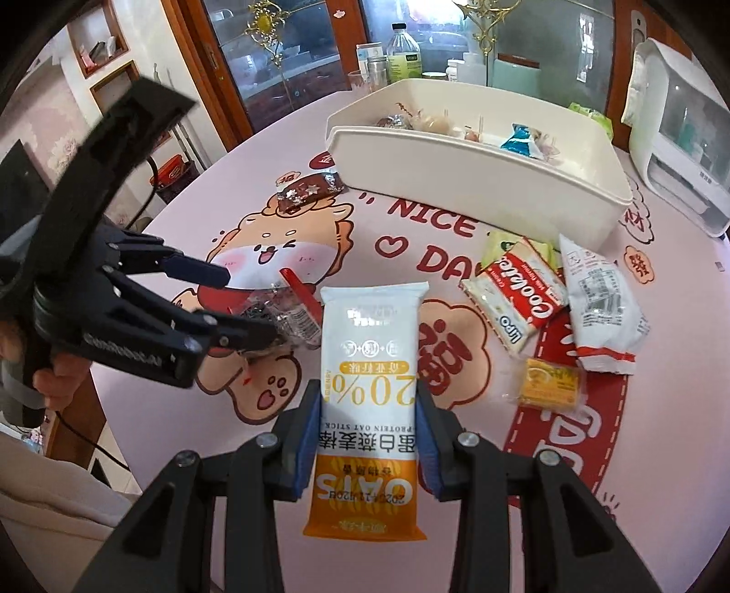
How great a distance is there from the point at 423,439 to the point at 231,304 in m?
0.226

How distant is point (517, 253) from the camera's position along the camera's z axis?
19.0cm

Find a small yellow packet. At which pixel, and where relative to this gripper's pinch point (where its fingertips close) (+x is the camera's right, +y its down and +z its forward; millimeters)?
(552, 383), offset (119, 8, 17)

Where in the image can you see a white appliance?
[675,151]

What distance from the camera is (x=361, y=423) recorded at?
0.104m

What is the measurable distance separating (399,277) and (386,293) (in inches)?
4.46

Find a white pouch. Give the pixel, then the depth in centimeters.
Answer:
(602, 305), 13.9 centimeters

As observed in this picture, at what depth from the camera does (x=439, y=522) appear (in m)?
0.134

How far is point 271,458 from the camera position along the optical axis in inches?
2.89

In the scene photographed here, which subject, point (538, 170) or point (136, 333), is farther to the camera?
point (538, 170)

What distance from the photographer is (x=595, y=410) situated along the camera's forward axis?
0.144m

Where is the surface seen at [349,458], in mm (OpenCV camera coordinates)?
(-7, 56, 99)

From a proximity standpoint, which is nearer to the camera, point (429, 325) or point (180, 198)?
point (429, 325)

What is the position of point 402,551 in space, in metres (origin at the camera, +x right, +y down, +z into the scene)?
(0.023, 0.149, 0.127)

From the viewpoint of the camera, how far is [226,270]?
0.201 m

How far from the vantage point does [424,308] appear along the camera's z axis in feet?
0.697

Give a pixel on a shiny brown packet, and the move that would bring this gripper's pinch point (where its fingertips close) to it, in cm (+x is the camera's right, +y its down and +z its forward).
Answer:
(310, 189), offset (-6.7, -18.4, 17.3)

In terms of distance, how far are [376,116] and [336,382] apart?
0.358 m

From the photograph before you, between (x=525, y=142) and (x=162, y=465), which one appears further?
(x=525, y=142)

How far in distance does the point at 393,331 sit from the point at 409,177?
0.198m

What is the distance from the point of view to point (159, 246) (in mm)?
157

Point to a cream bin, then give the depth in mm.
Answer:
[479,182], 208 mm
